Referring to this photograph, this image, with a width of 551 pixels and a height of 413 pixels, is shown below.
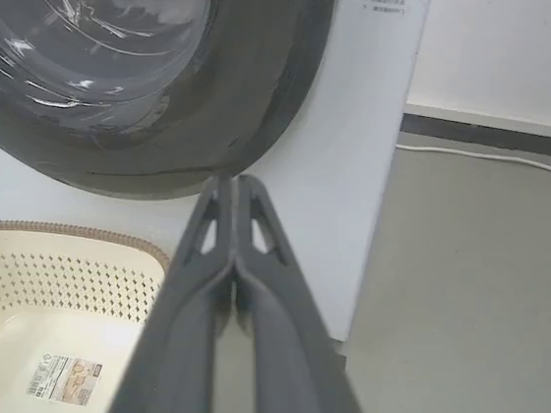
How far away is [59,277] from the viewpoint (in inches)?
24.31

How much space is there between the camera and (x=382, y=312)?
2.300 ft

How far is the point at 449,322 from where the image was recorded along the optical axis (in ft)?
2.27

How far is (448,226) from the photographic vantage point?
825mm

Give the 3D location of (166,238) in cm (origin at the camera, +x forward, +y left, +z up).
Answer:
(58.7, 13.5, -3.9)

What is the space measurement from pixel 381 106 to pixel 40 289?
19.88 inches

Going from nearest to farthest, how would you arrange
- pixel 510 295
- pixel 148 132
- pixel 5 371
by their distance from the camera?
pixel 148 132
pixel 5 371
pixel 510 295

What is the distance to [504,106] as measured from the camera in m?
0.92

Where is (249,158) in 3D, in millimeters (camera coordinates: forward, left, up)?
(403, 23, 40)

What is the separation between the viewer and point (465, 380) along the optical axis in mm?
635

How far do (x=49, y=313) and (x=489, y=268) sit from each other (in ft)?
2.10

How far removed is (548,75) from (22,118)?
0.84 metres

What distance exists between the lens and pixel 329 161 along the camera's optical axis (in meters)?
0.44

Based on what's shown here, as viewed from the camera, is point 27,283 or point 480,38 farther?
point 480,38

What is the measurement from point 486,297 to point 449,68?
0.42m

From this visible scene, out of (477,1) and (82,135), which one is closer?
(82,135)

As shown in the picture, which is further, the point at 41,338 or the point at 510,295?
the point at 510,295

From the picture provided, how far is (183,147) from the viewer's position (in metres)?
0.42

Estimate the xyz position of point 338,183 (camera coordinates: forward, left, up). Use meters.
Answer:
(0.457, -0.057, 0.022)

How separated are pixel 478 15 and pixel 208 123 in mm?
638

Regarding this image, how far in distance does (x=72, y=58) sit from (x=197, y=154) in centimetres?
19.2

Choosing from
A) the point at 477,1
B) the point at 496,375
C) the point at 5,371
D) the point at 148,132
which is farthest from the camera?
the point at 477,1

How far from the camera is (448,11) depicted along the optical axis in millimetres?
835
